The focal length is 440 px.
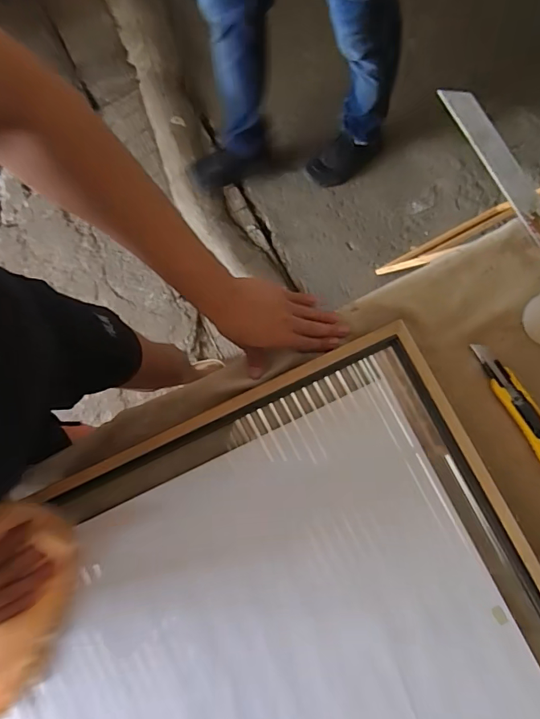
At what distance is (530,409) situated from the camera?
0.50 metres

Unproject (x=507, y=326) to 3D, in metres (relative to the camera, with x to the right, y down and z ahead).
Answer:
(0.302, -0.038, 0.535)

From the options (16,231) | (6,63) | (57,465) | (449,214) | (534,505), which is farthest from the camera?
(16,231)

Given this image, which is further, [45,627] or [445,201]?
[445,201]

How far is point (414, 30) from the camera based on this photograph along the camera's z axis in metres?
1.60

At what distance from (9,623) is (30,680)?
0.212ft

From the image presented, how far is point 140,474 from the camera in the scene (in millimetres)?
537

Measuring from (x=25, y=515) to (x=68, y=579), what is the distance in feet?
0.29

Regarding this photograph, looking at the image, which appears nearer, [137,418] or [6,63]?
[6,63]

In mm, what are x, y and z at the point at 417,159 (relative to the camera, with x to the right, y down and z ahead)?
(493, -641, 1444)

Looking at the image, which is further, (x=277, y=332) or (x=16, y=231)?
(x=16, y=231)

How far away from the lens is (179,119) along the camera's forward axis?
5.073 ft

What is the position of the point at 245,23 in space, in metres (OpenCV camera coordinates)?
(-0.045, -0.731, 1.022)

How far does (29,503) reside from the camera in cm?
52.5

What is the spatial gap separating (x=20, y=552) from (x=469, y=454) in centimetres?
52.2

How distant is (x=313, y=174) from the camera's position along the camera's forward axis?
1460mm

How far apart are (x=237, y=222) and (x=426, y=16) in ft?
3.30

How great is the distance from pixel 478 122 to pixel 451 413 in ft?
1.39

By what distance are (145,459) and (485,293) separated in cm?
47.3

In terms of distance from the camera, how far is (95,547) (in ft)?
1.73

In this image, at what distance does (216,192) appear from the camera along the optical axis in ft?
4.80

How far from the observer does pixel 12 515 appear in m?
0.52

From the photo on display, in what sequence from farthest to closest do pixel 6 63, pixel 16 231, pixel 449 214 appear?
pixel 16 231 → pixel 449 214 → pixel 6 63
